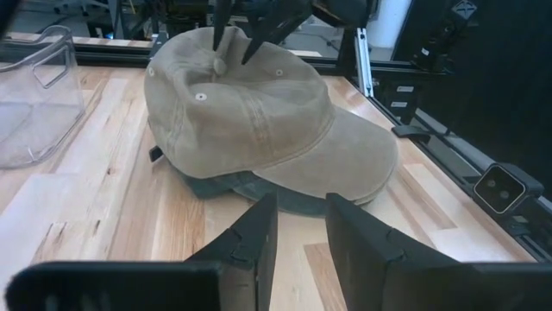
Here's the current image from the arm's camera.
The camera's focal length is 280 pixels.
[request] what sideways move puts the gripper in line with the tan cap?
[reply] About 1.0 in to the left, I think.
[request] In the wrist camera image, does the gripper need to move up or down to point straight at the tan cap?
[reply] Shift up, then it points at the tan cap.
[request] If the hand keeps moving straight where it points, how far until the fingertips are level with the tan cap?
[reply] Roughly 5.4 in.
